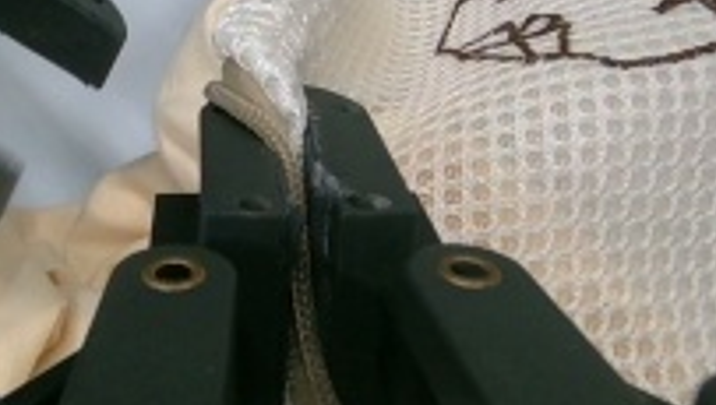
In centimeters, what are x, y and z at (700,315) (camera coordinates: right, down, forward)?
(6.8, 2.2, 17.1)

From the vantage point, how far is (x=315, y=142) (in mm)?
94

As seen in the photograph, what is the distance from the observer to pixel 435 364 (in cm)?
7.0

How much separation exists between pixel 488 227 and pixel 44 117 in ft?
0.596

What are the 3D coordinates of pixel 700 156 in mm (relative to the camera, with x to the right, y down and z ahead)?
(70, -10, 174)

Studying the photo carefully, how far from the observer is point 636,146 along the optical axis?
0.171 m

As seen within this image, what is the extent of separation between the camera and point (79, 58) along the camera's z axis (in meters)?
0.183

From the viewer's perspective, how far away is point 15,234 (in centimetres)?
22.1

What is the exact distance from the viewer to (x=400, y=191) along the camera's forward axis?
0.280 ft

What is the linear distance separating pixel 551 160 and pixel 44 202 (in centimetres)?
17.1

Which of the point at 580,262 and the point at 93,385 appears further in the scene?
the point at 580,262

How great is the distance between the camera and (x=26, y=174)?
10.31 inches

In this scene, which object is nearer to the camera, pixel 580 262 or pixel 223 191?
pixel 223 191

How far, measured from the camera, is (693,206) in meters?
0.174

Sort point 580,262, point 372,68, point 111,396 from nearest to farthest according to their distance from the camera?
point 111,396 → point 580,262 → point 372,68

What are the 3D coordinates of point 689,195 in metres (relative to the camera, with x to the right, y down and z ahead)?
(0.068, -0.002, 0.174)

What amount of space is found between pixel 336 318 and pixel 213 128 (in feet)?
0.104

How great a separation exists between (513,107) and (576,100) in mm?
13

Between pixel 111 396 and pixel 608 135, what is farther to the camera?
pixel 608 135

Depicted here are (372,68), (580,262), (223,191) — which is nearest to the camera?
(223,191)

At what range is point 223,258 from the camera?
2.96 inches

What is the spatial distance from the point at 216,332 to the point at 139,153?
20.0cm
